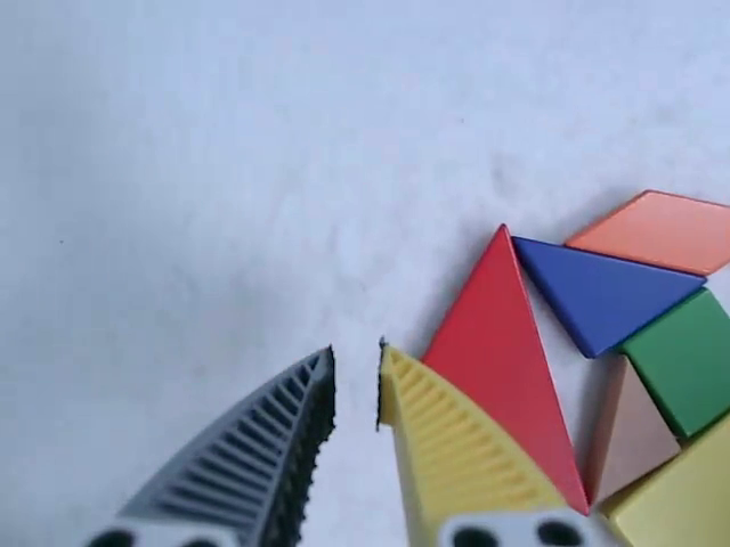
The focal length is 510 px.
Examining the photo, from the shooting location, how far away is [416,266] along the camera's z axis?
175mm

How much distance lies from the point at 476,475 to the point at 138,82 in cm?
17.4

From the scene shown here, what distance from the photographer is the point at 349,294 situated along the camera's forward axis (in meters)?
0.174

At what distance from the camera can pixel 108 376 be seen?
0.171m

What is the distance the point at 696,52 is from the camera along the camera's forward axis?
0.613ft

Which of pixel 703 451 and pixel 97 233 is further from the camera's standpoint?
pixel 97 233

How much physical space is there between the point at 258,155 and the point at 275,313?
0.056 m

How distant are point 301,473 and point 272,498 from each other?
14 mm

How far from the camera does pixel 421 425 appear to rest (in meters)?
0.105

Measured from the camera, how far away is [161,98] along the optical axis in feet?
0.608

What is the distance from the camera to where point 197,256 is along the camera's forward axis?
176 mm

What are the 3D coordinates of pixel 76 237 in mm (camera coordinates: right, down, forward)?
(-99, -13, 178)

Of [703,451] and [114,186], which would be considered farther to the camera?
[114,186]

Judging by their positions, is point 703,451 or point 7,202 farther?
point 7,202

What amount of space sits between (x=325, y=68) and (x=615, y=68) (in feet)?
0.342

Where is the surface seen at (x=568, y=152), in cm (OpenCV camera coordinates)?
(7.1, -4.3, 18.1)

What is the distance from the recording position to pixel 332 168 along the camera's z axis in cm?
18.1

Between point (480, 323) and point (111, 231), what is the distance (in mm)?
129

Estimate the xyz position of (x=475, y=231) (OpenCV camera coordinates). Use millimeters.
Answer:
(38, -14, 177)

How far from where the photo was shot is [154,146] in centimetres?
18.3

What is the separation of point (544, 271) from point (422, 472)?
3.77 inches
